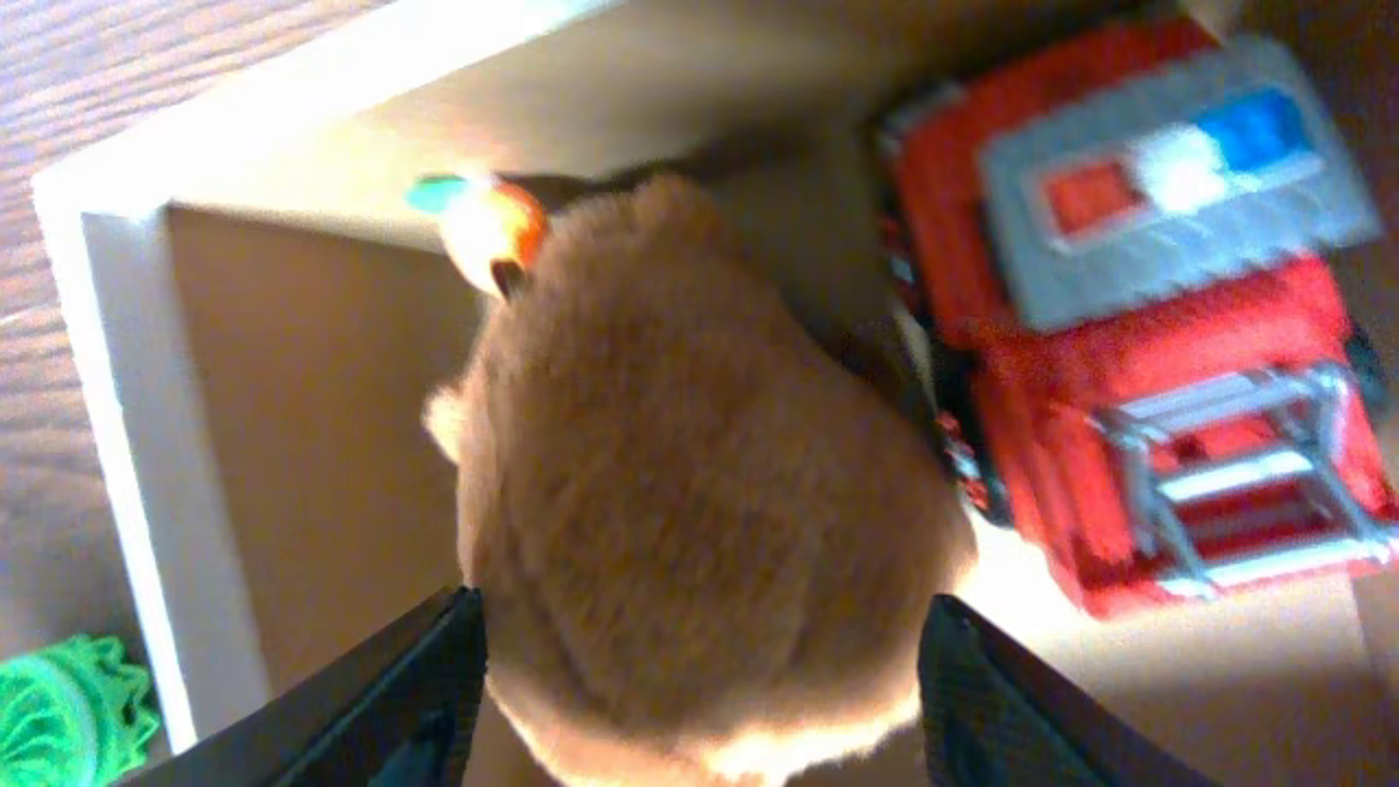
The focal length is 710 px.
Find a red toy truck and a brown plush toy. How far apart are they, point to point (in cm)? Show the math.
Red toy truck: at (1129, 189), depth ~ 9.1 cm
Brown plush toy: at (715, 543), depth ~ 9.6 cm
Difference across the image ~ 7.1 cm
Depth difference = 9.6 - 9.1 = 0.5 cm
Total distance = sqrt(difference across the image**2 + depth difference**2) = sqrt(7.1**2 + 0.5**2) = 7.1 cm
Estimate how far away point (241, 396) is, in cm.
11.4
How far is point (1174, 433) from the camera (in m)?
0.098
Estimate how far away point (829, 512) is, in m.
0.102
